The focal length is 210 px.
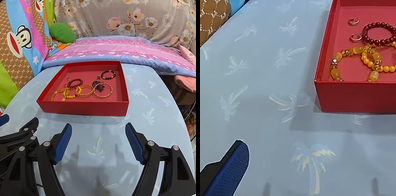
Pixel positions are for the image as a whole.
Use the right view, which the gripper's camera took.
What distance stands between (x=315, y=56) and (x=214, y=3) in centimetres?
24.6

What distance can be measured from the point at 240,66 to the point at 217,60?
5.4cm

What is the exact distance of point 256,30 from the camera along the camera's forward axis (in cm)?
37.3

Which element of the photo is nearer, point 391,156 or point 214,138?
point 391,156

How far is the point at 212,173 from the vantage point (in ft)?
0.282

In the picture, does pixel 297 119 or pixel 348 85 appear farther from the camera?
pixel 297 119

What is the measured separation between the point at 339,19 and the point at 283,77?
0.482 ft

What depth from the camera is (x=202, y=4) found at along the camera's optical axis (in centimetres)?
34.4

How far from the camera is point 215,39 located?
373 millimetres

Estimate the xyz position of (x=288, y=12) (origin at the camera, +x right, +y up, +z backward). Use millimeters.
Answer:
(-21, 166, -393)

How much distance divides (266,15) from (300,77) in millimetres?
207

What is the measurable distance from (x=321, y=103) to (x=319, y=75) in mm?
30

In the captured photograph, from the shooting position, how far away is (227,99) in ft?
0.891

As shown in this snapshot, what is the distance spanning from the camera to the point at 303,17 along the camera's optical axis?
1.206 ft

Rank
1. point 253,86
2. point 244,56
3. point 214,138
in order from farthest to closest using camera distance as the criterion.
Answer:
1. point 244,56
2. point 253,86
3. point 214,138

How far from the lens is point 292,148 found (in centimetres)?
20.8

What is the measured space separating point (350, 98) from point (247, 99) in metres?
0.132

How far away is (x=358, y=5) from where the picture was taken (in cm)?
34.8

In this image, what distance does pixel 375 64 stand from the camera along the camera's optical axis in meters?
0.236

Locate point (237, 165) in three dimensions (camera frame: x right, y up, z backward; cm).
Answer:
(-3.2, -3.5, -10.4)

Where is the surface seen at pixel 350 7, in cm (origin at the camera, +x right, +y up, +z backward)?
(9.2, 16.4, -35.1)

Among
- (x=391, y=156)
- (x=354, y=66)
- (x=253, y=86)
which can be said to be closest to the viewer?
(x=391, y=156)

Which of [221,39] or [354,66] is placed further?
[221,39]
